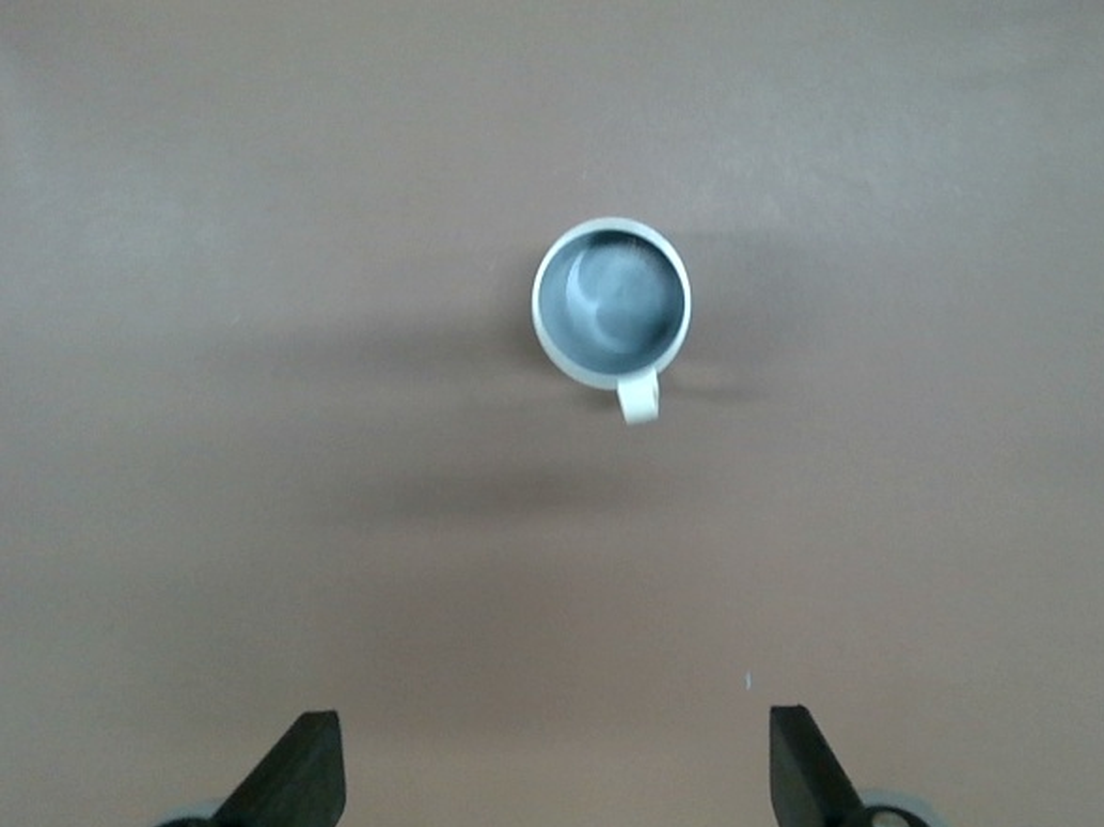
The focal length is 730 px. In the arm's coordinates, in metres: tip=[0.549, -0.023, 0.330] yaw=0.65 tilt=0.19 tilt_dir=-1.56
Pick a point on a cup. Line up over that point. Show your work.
Cup: at (612, 282)
Going straight down, the gripper lands at: (641, 410)
Gap right in the picture ≈ -0.019 m
Gap up in the picture ≈ 0.085 m
Picture right, in the arm's axes = (cos(yaw), sin(yaw)) = (cos(0.65), sin(0.65)) = (0.796, 0.605)
Picture up, in the arm's axes = (-sin(yaw), cos(yaw)) = (-0.605, 0.796)
Move = gap right × picture right + gap up × picture up = -0.019 × (0.796, 0.605) + 0.085 × (-0.605, 0.796) = (-0.067, 0.056) m
Goal = tip + move = (0.549, -0.023) + (-0.067, 0.056) = (0.482, 0.033) m
Distance to move = √((-0.067)² + 0.056²) = 0.087 m
Lined up already (within 0.02 m)? 0.087 ≥ 0.02, so no
